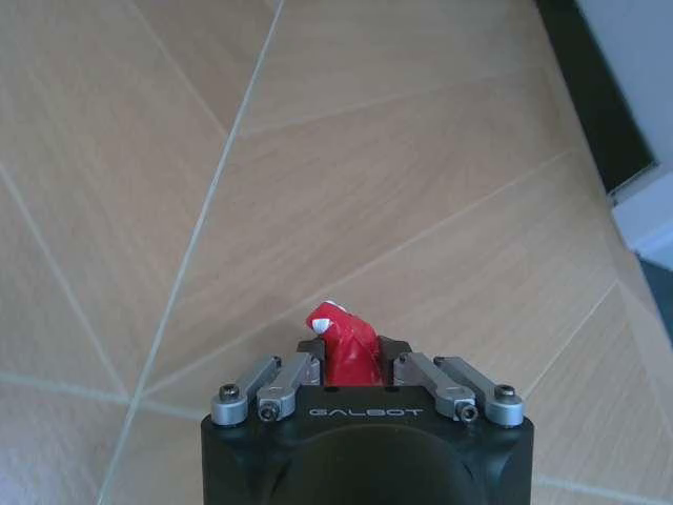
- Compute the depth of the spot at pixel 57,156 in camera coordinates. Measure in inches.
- Estimated at 10.1 inches.
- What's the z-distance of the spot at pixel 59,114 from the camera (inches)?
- Estimated at 10.7 inches.
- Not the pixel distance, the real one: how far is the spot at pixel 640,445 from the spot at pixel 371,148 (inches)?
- They're about 12.8 inches apart.
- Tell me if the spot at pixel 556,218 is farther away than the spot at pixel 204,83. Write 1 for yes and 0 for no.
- 1
